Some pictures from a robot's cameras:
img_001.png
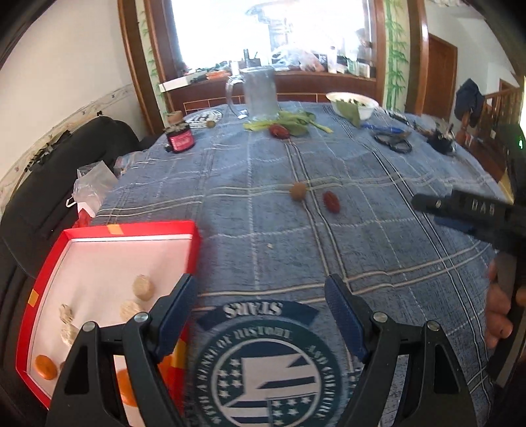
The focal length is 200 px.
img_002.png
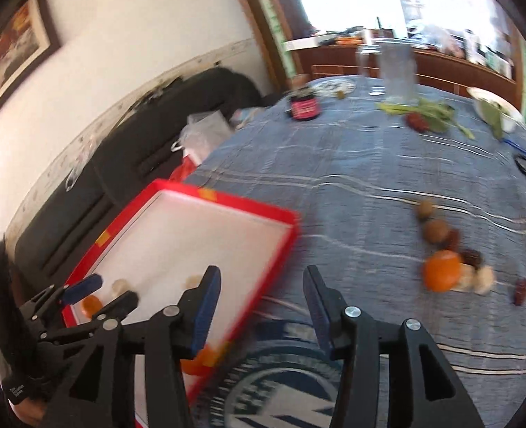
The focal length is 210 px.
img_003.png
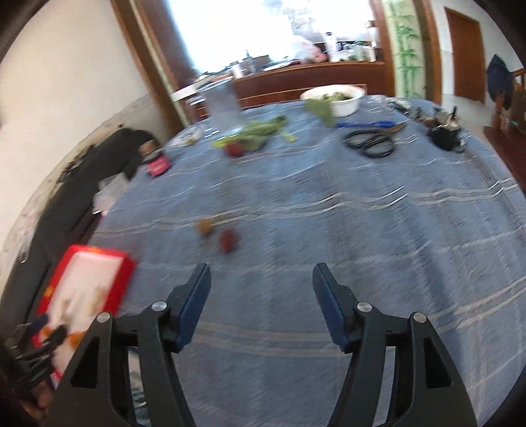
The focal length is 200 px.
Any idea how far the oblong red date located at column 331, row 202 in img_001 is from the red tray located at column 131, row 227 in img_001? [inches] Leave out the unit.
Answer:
9.7
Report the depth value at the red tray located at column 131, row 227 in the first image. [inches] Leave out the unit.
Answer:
8.5
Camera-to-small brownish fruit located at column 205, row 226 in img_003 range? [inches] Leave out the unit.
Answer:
10.1
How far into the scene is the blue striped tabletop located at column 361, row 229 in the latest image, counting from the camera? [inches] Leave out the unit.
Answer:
7.7
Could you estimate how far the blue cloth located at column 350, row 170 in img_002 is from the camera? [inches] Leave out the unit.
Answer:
9.6
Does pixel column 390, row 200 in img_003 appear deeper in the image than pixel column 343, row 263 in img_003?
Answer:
yes
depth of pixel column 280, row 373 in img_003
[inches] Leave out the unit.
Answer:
5.0
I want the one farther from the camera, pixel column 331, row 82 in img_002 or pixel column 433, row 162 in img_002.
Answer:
pixel column 331, row 82 in img_002
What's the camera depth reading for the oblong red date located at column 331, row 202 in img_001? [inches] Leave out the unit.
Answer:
9.1
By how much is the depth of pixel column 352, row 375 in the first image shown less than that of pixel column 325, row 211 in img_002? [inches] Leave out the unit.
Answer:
4.0
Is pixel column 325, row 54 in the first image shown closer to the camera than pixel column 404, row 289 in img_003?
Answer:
no
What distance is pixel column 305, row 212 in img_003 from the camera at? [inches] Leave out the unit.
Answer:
9.5
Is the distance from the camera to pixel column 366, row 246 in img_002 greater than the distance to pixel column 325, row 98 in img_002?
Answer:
no
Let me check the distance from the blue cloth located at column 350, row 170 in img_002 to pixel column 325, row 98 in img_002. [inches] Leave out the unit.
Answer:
11.3
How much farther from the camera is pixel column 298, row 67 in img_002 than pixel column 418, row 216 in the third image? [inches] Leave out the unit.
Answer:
33.9
